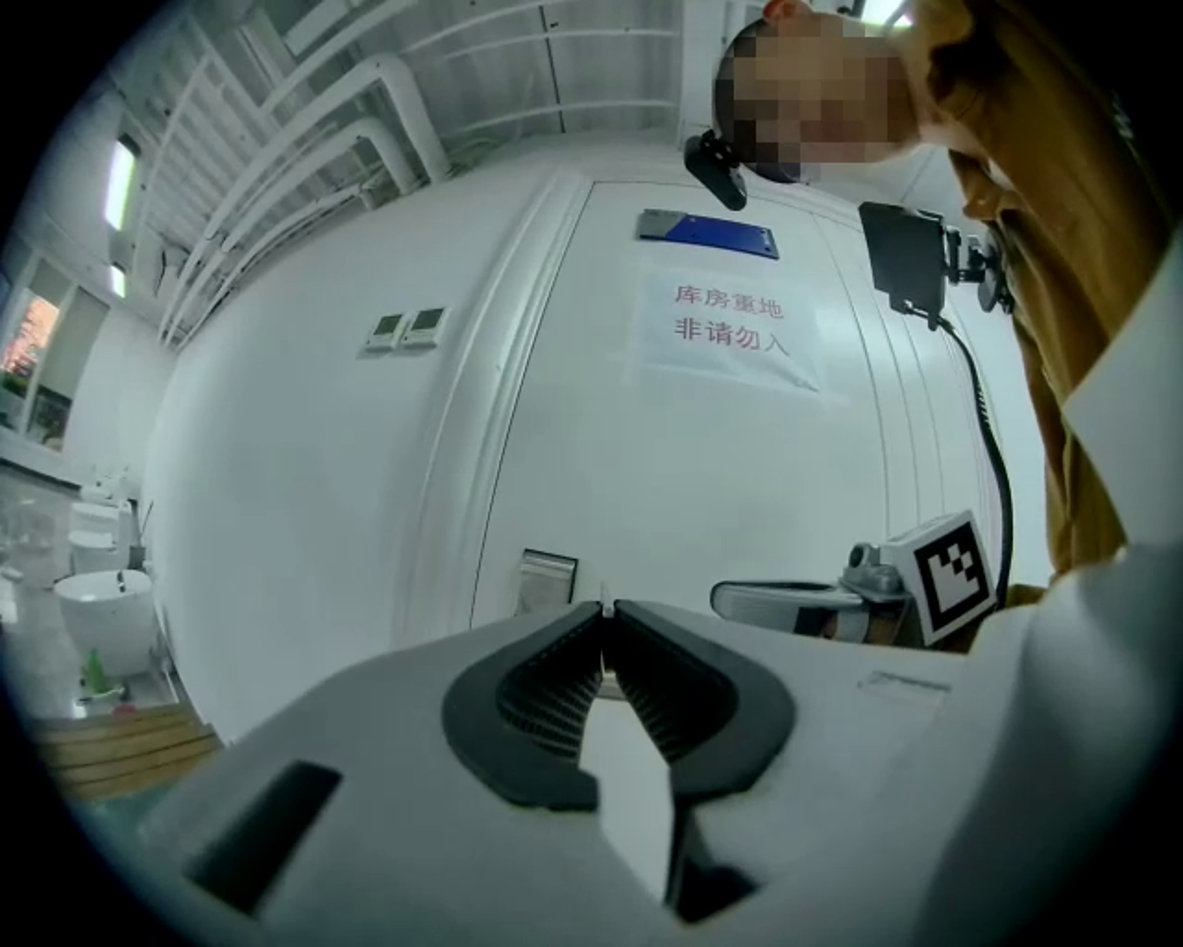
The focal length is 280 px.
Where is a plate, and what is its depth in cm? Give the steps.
Location: (546, 579)
Edges: (520, 582), (574, 586)
Size in pixels = √((574 − 520)² + (586 − 582)²) = 54 px
Physical size ≈ 6.7 cm
Distance from the camera = focal length × physical size / size in pixels = 280 × 6.7 / 54 = 34.7 cm
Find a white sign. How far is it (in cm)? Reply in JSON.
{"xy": [731, 328], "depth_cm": 38.9}
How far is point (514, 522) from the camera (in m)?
0.354
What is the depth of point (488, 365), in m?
0.392
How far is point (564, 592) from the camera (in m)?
0.322
